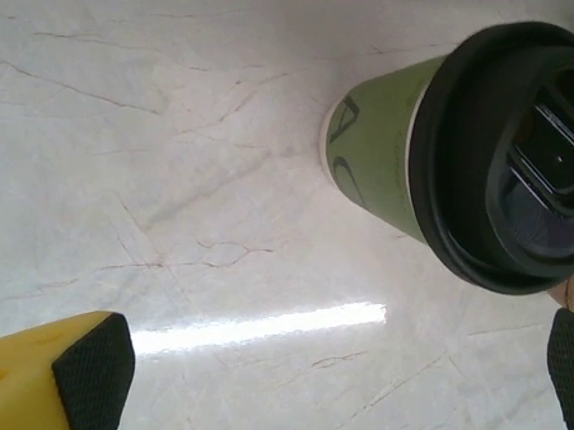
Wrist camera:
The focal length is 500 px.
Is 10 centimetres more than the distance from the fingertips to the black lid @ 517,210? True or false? True
